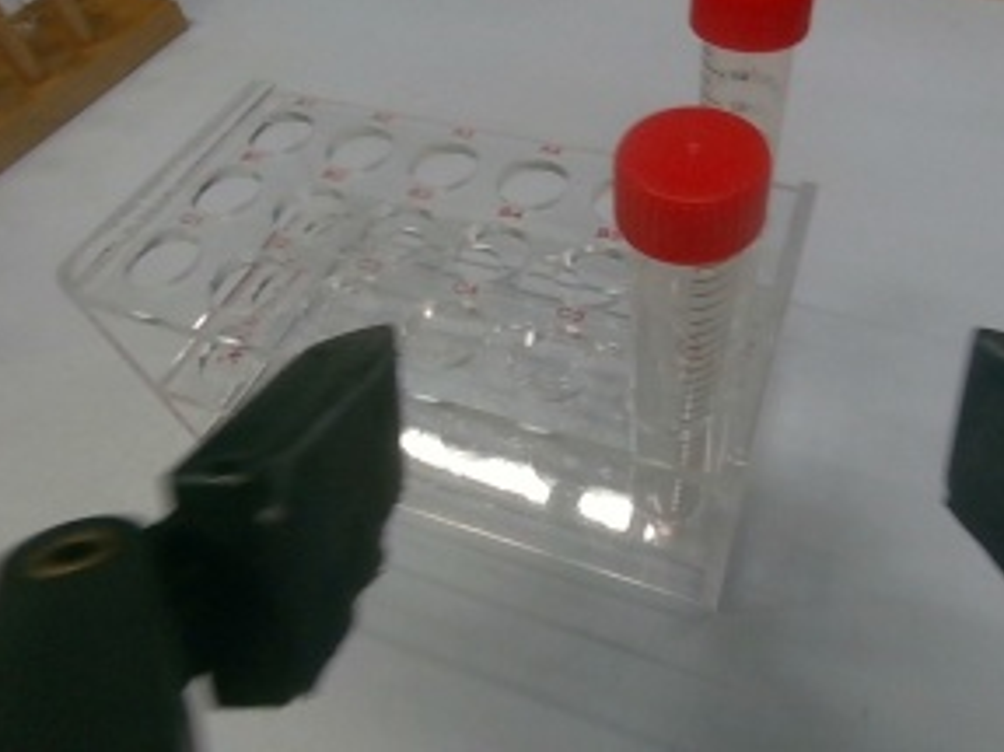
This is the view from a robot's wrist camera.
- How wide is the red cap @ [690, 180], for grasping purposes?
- 1.9 cm
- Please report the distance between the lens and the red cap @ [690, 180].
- 9.5 cm
